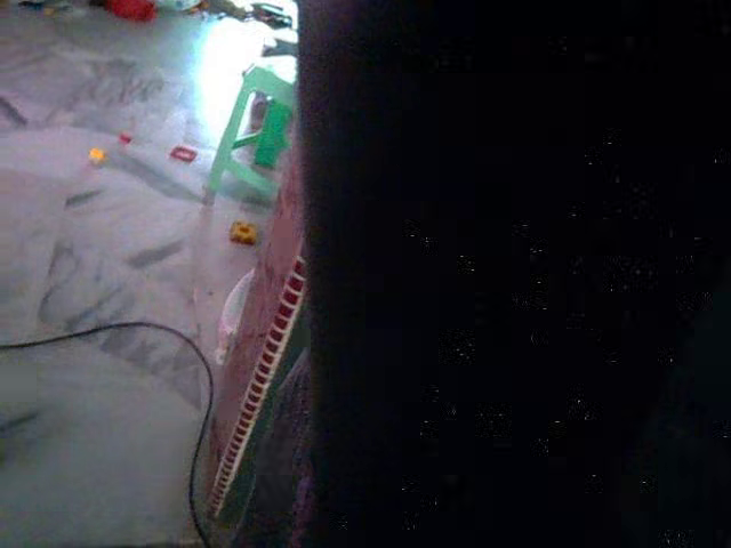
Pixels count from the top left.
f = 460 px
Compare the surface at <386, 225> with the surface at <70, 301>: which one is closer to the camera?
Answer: surface at <386, 225>
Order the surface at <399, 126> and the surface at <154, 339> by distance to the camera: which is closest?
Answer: surface at <399, 126>
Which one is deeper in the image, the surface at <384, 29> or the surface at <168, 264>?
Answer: surface at <168, 264>
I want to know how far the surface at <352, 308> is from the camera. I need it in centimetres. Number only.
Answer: 6.2
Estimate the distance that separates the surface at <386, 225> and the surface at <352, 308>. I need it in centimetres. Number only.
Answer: 1.5
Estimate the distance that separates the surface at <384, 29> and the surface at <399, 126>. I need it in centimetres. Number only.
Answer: 1.0
